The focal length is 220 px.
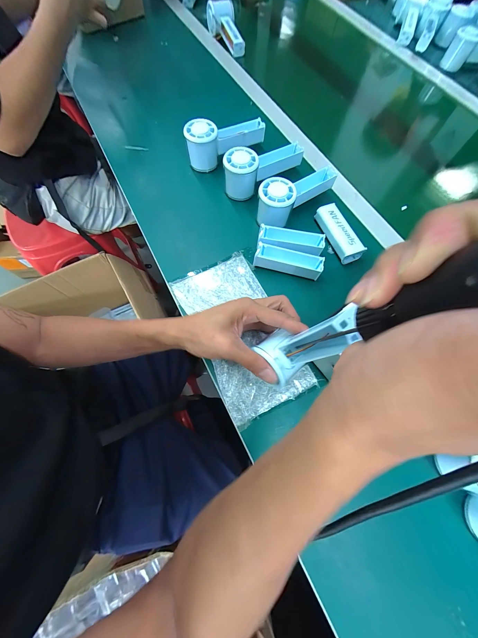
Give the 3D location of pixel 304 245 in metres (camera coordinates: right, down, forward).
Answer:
(0.101, -0.113, 0.345)

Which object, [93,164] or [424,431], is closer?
[424,431]

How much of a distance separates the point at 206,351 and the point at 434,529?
0.334 metres

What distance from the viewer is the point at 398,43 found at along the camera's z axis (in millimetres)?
615

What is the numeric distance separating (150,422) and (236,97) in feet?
2.608

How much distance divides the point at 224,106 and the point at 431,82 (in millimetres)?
569

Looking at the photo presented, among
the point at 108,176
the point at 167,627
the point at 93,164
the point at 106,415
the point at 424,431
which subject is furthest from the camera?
the point at 108,176

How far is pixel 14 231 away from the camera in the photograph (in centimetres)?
70.7

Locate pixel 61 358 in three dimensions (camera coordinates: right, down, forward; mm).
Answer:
(-242, 55, 304)

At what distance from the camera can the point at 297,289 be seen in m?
0.368

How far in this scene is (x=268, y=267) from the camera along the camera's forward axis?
352 mm

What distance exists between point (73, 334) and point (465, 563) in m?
0.537

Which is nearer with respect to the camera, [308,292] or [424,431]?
[424,431]

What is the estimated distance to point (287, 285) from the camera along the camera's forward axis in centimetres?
36.9

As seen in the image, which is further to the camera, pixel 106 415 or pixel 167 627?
pixel 106 415

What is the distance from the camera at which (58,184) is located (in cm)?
55.5

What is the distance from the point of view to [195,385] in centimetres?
93.1

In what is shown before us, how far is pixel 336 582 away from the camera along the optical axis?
0.748ft

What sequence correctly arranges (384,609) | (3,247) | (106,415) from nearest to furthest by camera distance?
(384,609), (106,415), (3,247)

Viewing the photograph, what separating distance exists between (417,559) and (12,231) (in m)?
1.158

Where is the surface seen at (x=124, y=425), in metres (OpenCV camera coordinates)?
(-0.199, 0.188, 0.390)

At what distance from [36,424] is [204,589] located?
0.258 m

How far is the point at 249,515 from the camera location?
0.463 ft
